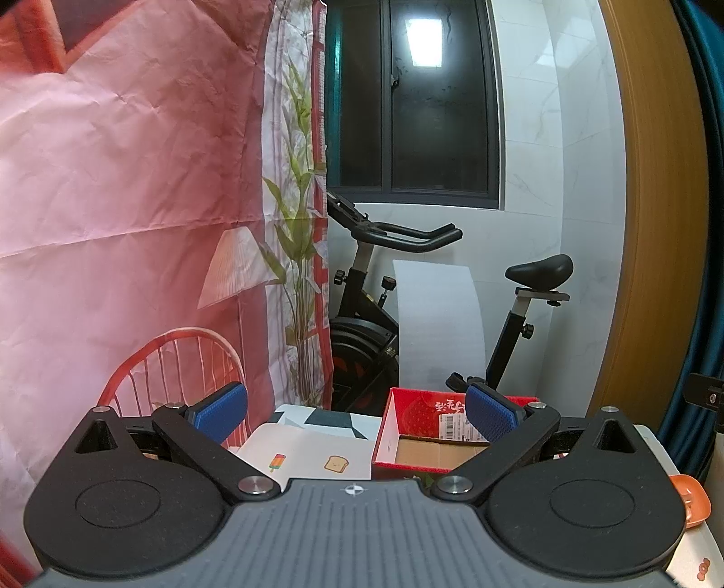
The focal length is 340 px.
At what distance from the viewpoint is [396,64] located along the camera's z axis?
4.355ft

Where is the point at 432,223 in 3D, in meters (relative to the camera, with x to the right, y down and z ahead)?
(0.315, -0.339, 1.345)

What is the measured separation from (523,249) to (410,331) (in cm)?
62.6

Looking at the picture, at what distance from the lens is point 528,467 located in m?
0.060

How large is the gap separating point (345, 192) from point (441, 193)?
44.0cm

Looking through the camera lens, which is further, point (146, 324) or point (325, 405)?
point (325, 405)

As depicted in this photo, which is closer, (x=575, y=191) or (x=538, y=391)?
(x=575, y=191)

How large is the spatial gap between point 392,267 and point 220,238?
0.774 meters

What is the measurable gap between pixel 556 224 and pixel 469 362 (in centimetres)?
70.2

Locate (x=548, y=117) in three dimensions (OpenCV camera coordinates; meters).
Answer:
(0.810, -0.788, 1.089)

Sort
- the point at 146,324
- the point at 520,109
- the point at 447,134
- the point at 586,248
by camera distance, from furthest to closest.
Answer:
the point at 447,134 → the point at 520,109 → the point at 586,248 → the point at 146,324

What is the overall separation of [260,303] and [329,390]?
546mm

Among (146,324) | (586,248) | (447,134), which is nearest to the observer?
(146,324)

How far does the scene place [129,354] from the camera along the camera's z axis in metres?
0.344

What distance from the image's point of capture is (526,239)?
1.265 metres

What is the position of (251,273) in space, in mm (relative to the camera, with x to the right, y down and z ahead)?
(-204, -62, 642)

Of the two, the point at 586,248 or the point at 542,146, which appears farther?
the point at 542,146

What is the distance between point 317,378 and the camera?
3.345 ft

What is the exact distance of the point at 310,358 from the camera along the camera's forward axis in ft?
3.202

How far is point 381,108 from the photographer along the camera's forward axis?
1400 millimetres

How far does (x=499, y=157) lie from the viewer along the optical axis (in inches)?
48.16

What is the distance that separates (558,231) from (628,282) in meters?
0.600

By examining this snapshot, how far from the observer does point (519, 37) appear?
39.59 inches
